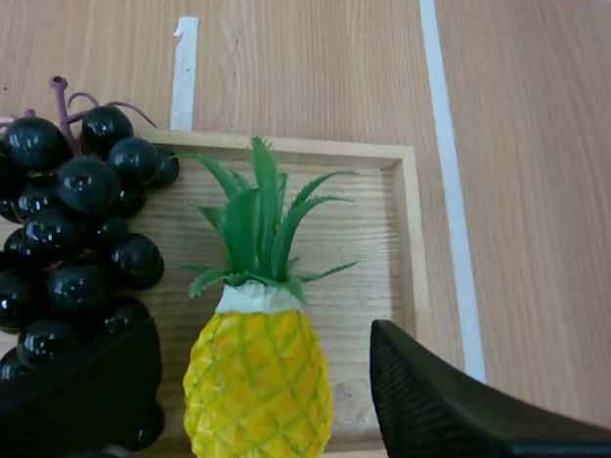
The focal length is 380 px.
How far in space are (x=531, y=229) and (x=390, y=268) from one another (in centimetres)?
10.2

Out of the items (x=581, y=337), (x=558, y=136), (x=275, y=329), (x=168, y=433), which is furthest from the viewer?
(x=558, y=136)

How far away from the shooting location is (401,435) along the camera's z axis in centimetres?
8.7

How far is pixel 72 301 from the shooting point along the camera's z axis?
0.136 metres

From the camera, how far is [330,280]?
202 millimetres

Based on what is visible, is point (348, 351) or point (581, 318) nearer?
point (348, 351)

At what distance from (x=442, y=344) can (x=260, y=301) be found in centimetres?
12.1

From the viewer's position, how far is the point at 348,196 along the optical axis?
0.706ft

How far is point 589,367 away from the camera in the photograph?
0.717 feet

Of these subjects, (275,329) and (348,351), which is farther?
(348,351)

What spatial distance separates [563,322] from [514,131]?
0.127 m

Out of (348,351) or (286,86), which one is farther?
(286,86)

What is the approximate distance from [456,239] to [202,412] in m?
0.169

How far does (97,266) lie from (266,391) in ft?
0.256

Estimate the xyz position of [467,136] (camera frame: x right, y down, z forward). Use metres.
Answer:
(0.107, -0.061, 0.248)

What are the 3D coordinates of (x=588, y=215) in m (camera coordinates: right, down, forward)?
(0.186, -0.009, 0.246)

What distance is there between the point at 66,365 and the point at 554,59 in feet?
1.122

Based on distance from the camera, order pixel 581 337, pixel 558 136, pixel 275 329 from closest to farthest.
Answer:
1. pixel 275 329
2. pixel 581 337
3. pixel 558 136

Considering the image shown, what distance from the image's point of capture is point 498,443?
0.052 metres

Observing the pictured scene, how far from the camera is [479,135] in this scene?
24.9 centimetres

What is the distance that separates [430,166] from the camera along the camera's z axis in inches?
9.36

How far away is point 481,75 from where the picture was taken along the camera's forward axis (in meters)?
0.262

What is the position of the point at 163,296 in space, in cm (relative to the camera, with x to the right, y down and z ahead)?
(-7.0, 3.4, 18.8)
